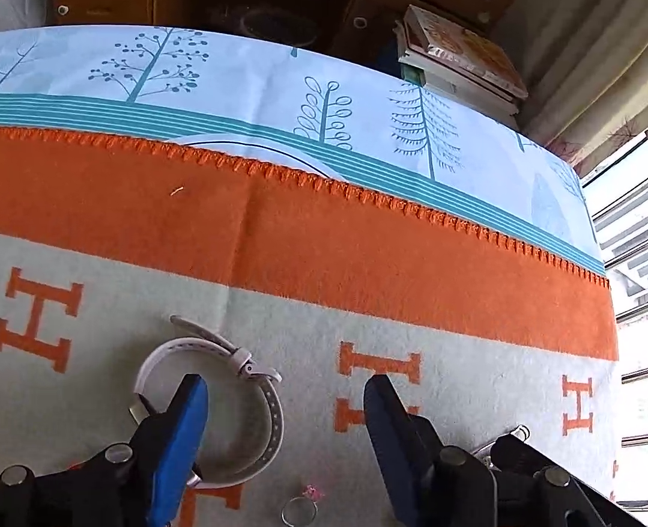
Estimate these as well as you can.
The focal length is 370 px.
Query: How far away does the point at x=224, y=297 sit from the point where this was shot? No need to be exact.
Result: 17cm
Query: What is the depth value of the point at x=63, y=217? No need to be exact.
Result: 16cm
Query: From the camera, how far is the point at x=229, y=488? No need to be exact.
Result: 14cm
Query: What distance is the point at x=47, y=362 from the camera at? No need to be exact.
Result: 13cm
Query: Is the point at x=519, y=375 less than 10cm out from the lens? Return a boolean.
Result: false
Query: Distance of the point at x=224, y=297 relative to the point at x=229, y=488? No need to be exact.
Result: 9cm
